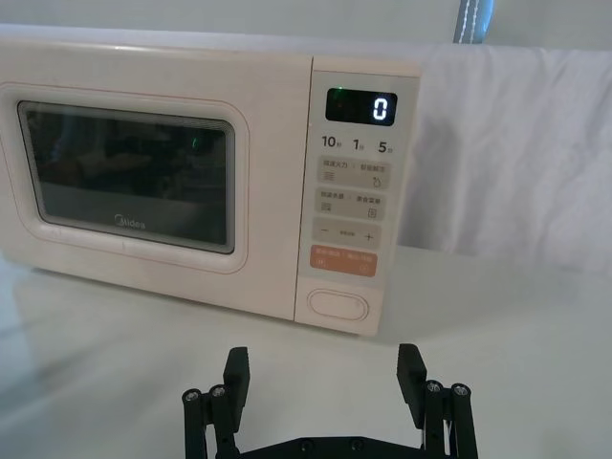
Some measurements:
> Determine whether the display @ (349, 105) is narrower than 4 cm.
Yes.
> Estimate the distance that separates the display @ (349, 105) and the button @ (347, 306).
17.8 cm.
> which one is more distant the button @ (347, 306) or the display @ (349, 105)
The button.
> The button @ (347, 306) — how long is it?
5.5 cm.
